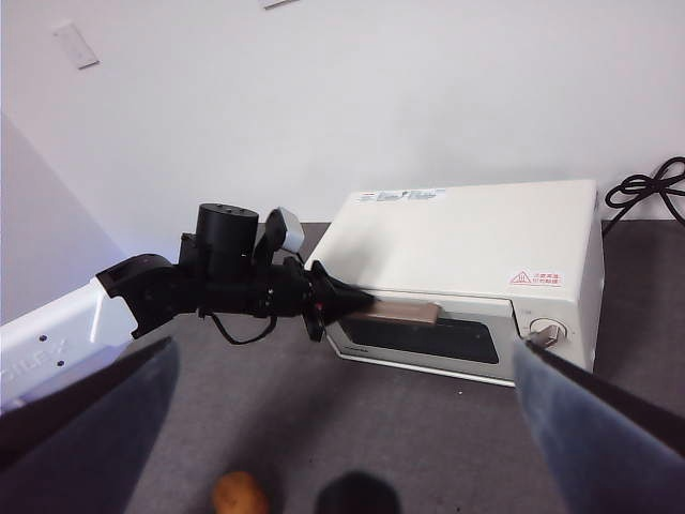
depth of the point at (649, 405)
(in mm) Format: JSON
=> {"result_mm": 96}
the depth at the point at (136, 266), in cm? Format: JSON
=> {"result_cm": 47.8}
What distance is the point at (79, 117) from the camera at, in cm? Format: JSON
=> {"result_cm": 124.6}
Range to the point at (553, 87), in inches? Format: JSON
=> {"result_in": 28.4}
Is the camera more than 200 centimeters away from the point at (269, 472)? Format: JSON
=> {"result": false}
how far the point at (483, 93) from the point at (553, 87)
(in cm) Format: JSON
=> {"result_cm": 10.5}
